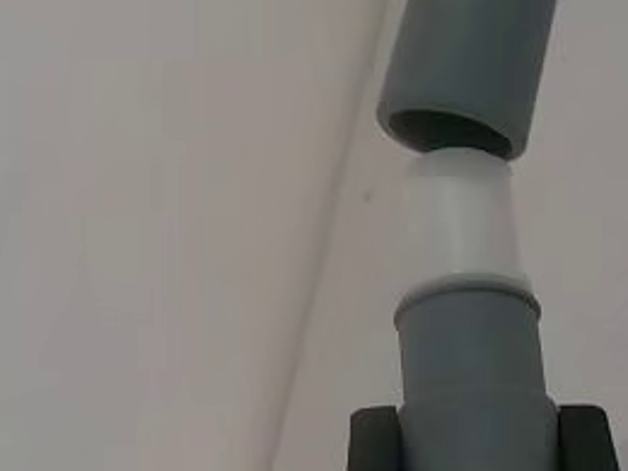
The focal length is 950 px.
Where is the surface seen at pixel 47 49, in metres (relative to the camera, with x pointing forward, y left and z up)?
(0.570, 0.147, 0.103)

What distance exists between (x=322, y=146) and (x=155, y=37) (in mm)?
139

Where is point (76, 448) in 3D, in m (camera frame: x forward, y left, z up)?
(0.511, 0.123, -0.112)

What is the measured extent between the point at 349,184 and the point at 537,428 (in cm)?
56.1

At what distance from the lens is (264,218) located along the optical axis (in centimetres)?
64.0

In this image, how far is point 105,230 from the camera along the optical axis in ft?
1.841

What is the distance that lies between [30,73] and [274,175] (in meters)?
0.168

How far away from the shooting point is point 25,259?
1.725 feet

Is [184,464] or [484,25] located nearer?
[484,25]

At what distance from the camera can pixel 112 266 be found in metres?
0.556

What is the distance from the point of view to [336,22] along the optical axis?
2.436 feet

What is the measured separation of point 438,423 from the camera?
0.150 m

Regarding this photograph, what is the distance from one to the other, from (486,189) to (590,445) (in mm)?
49

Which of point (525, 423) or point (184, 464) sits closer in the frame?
point (525, 423)

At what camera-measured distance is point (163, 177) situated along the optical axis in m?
0.597

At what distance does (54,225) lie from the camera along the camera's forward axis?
1.776 ft

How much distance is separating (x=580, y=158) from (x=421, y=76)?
0.959ft

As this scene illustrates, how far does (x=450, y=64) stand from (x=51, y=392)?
0.393 meters

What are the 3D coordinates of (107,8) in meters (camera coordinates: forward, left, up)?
(0.604, 0.120, 0.134)

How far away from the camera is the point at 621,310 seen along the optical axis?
346 millimetres
